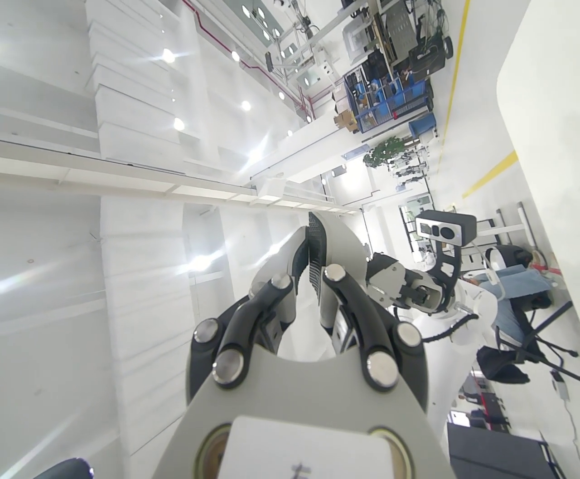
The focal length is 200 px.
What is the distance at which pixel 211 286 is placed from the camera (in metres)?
4.400

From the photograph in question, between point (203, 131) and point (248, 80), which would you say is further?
point (248, 80)

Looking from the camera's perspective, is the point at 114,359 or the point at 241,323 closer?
the point at 241,323

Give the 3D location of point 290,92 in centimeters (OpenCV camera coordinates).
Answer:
(-54.3, -423.7, 647.6)

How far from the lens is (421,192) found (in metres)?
6.485

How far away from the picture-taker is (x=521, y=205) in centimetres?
205.8

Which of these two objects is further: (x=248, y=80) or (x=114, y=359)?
(x=248, y=80)

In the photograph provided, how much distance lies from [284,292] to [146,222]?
4.870 meters

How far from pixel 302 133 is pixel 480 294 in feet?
19.987

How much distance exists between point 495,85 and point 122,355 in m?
6.086

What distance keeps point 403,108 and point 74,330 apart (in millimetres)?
7246

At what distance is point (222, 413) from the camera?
1.98 inches

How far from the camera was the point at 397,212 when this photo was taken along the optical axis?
6.661m

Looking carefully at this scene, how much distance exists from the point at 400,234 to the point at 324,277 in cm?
712.1

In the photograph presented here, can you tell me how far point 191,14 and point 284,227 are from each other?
5.407m

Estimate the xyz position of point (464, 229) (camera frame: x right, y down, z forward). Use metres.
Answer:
(0.196, 0.007, 0.253)

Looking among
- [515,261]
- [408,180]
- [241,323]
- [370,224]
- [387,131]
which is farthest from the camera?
[370,224]

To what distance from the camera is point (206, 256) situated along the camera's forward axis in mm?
4483

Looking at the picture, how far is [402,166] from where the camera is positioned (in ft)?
20.833

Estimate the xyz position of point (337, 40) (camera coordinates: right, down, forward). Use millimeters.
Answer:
(637, -3926, 4315)

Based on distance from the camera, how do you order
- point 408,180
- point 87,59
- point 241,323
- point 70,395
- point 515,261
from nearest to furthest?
point 241,323
point 515,261
point 70,395
point 87,59
point 408,180

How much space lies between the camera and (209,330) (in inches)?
2.81

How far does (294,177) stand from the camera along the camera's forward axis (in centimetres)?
612.9
